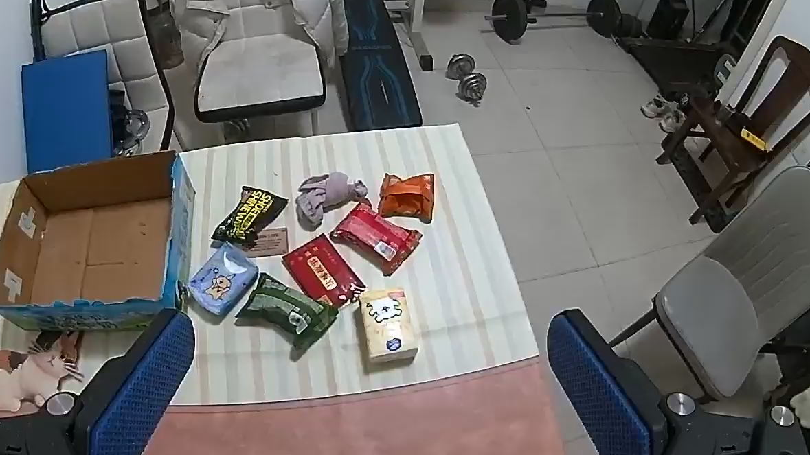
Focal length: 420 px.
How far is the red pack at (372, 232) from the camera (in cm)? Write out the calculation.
Actual size ≈ 10.9 cm
Edge pixels: (346, 215), (407, 256)
Size in the image = √((407 − 346)² + (256 − 215)²) = 73 px
Distance = focal length × actual size ÷ size in the image = 420 × 10.9 ÷ 73 = 62.7 cm
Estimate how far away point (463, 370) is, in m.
0.53
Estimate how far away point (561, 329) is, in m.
0.10
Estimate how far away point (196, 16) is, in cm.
130.8
